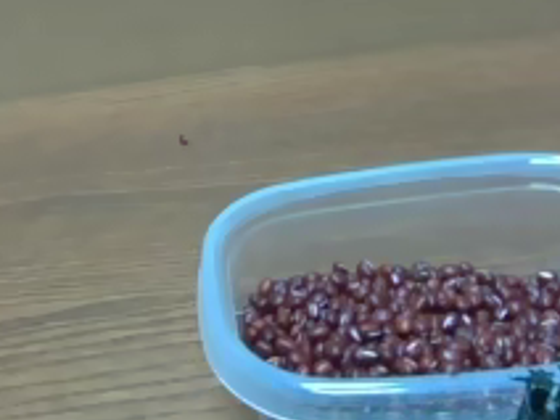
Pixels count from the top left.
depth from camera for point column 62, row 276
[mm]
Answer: 426 millimetres
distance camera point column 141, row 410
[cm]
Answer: 34.9 centimetres
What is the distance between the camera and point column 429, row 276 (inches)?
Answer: 13.8 inches
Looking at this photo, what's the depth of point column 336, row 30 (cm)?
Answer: 62.1 centimetres
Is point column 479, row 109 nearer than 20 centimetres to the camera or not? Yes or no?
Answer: no
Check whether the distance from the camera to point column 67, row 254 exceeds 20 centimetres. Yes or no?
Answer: yes
